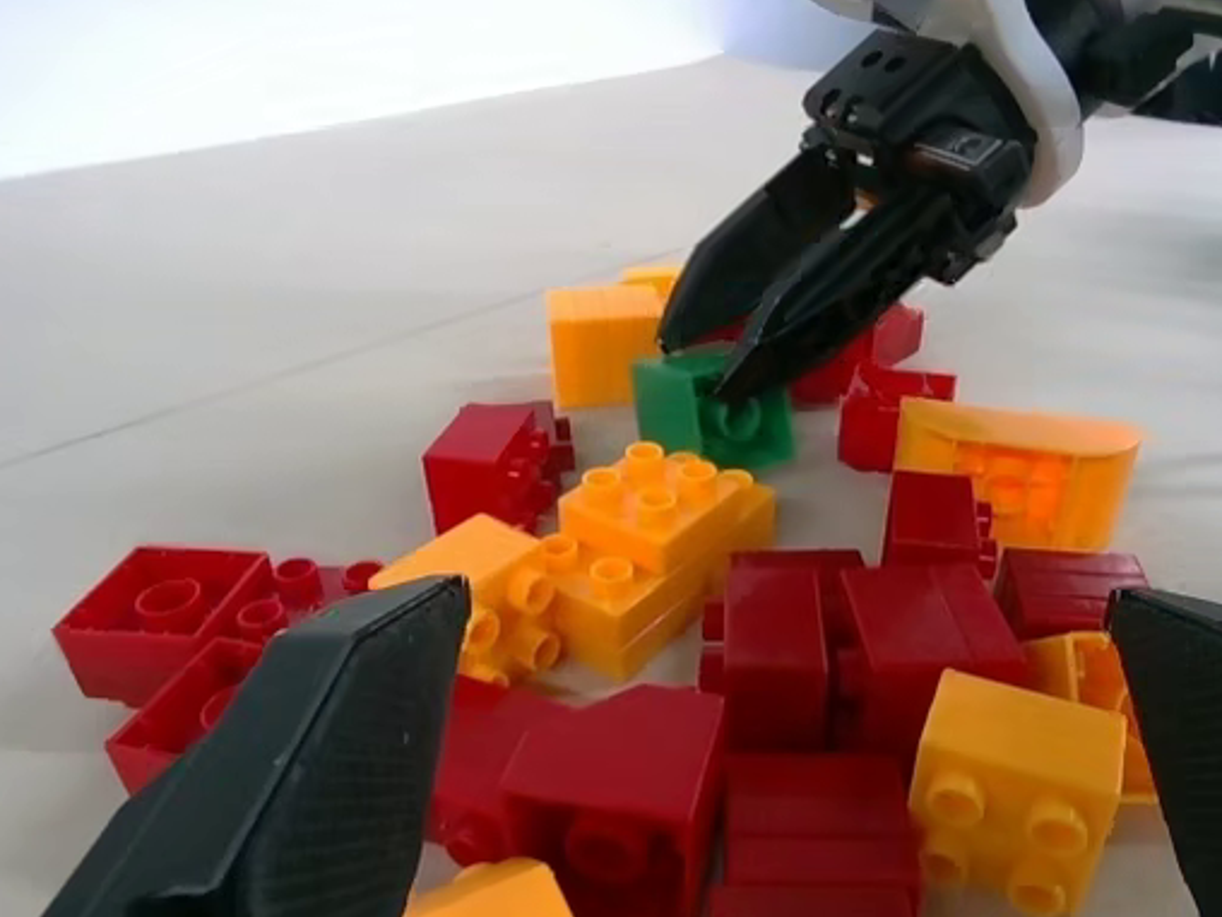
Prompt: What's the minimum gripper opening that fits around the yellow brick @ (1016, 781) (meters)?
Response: 0.030 m

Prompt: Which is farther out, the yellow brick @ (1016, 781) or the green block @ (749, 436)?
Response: the green block

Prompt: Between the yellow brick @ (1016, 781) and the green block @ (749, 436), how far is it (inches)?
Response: 5.9 in

